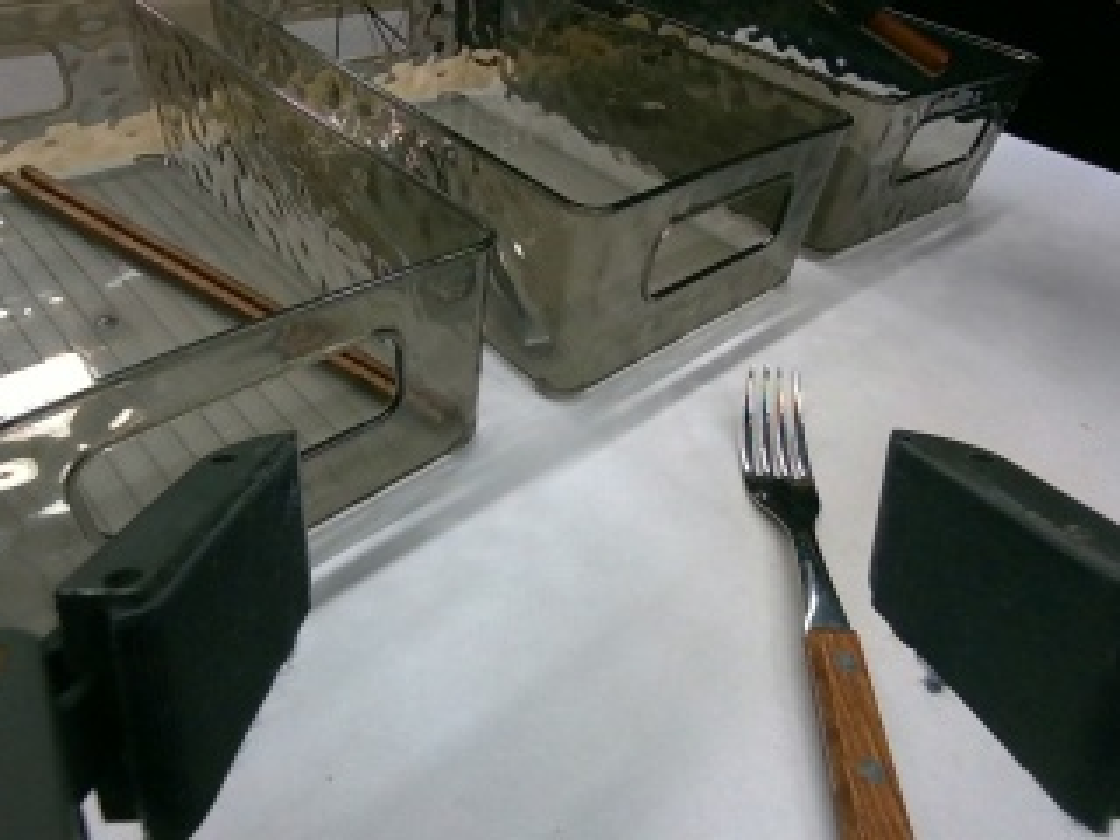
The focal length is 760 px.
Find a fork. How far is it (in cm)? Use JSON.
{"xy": [869, 806], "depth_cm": 16.8}
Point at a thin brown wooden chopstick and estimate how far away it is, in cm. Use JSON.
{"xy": [29, 183], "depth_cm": 33.7}
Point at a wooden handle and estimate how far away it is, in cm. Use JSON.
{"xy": [859, 757], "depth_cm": 17.5}
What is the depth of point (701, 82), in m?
0.35
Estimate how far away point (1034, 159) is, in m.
0.50
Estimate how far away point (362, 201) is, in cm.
25.2
